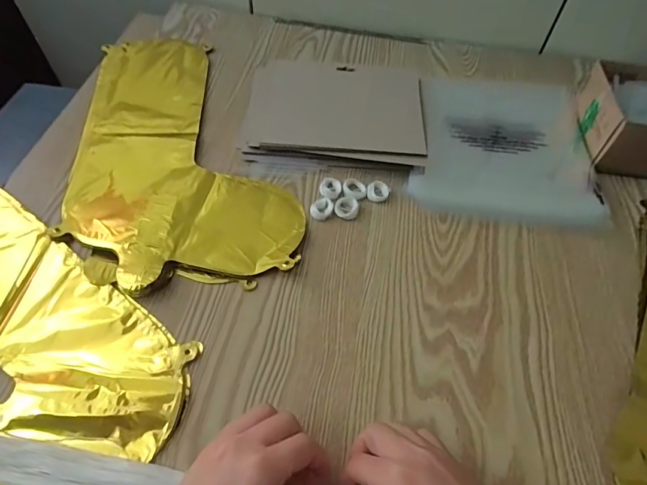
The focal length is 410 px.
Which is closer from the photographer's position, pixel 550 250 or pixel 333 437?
pixel 333 437

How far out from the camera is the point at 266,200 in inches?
17.70

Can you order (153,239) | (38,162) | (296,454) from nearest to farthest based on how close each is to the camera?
(296,454) → (153,239) → (38,162)

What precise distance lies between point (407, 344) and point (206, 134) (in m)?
0.344

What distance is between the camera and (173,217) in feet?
1.381

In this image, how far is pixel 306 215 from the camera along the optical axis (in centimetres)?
44.1

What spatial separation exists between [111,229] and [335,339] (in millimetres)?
246

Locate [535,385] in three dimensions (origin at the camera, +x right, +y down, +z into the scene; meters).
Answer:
(0.178, 0.120, 0.347)

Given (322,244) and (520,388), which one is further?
(322,244)

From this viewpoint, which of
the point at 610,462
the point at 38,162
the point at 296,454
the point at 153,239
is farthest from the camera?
the point at 38,162

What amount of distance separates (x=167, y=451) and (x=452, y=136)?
448 mm

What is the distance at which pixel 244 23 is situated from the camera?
0.670m

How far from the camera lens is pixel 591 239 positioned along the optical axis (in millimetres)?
438

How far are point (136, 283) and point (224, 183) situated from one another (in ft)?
0.486

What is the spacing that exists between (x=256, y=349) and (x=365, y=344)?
0.312 feet

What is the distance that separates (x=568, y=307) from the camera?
0.389 meters

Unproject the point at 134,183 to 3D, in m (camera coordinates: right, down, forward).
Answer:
(-0.202, -0.063, 0.442)

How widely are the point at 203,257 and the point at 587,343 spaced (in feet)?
1.190

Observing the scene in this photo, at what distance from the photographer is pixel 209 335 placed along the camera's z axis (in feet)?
1.187

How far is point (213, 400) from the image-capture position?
0.330m

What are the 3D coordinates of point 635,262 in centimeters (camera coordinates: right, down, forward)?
(31.8, 2.0, 42.0)

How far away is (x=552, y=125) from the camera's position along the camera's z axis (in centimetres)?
52.5

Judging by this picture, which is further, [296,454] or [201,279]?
[201,279]
